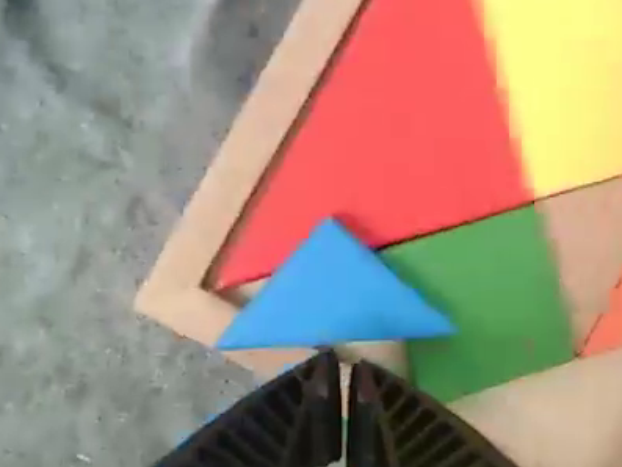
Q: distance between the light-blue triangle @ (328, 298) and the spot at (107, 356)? Around 4.9 cm
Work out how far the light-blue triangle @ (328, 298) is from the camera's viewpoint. Around 14.2 cm
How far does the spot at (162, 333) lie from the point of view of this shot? Around 15.5 cm
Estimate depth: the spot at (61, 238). Around 15.4 cm
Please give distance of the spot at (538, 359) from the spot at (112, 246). Around 9.3 cm
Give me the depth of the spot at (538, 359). Around 14.5 cm
